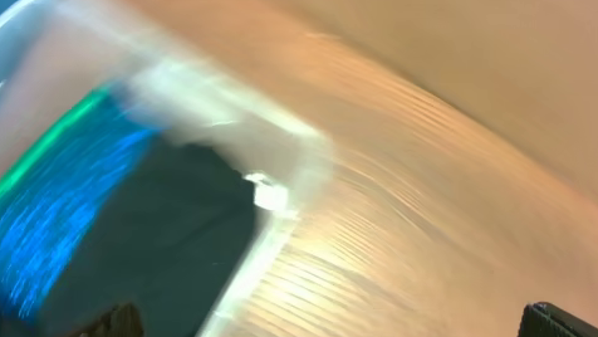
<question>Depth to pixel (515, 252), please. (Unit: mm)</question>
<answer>It's roughly 465mm from the lens.</answer>
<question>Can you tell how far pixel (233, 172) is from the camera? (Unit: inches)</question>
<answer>Approximately 14.6in.</answer>
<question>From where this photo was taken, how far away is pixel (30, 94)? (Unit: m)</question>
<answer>Maybe 0.464m.</answer>
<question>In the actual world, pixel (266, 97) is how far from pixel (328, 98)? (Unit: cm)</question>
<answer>Looks like 7.6cm.</answer>
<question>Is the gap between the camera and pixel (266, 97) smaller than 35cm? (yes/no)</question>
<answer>no</answer>
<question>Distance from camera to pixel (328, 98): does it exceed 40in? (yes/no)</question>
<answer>no</answer>
